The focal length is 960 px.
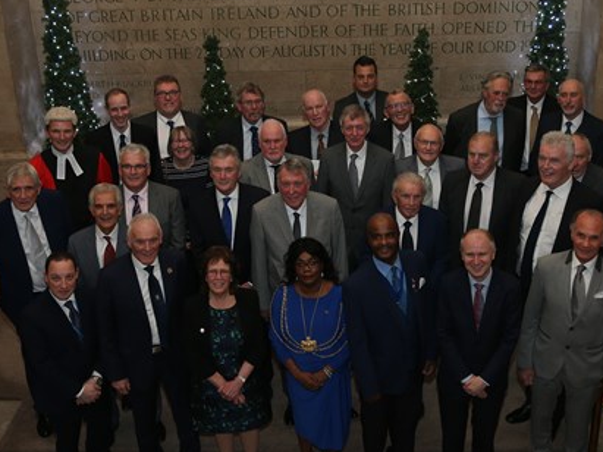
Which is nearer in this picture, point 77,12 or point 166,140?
point 166,140

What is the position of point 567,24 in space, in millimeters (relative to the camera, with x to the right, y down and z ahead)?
(2972, -2258, 10616)

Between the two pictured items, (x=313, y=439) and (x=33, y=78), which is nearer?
(x=313, y=439)

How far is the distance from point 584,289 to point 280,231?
194cm

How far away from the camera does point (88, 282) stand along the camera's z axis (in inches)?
240

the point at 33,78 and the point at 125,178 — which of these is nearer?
the point at 125,178

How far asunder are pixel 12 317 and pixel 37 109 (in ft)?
15.8

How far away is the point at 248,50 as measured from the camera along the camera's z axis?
10.9 metres

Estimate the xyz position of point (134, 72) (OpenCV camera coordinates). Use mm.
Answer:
(-1936, -1776, 11088)

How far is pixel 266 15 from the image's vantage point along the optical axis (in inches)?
424

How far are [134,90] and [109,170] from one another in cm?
388

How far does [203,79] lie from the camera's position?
11059 mm

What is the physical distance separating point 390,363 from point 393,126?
247 cm

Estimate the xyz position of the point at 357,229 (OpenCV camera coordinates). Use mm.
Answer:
(405, 26, 6953)

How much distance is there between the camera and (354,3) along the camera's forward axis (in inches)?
420

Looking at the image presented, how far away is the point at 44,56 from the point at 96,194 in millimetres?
5444

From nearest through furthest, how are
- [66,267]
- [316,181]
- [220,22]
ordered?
[66,267], [316,181], [220,22]

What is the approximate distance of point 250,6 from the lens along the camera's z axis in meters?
10.7

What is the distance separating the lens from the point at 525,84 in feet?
25.3

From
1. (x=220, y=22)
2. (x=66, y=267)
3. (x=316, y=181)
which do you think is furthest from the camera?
(x=220, y=22)

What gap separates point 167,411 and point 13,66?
4.85m

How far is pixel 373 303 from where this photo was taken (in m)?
5.57

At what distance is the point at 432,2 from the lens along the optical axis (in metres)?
10.6
